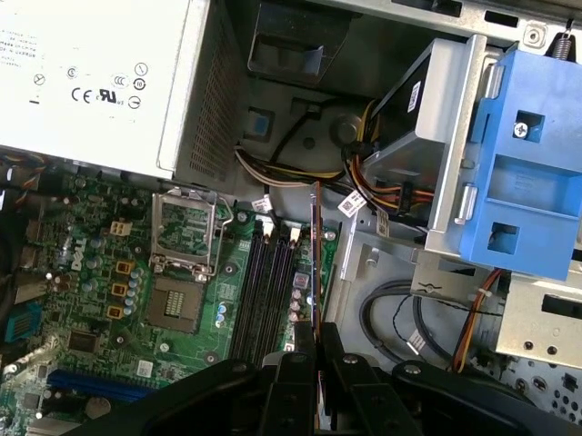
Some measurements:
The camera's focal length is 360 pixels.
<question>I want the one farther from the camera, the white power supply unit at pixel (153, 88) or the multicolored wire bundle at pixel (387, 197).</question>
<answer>The multicolored wire bundle.</answer>
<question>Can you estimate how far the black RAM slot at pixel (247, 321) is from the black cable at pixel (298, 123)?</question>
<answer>Around 16.5 cm.</answer>
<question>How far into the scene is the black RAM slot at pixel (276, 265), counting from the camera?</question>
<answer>Around 28.4 cm.</answer>
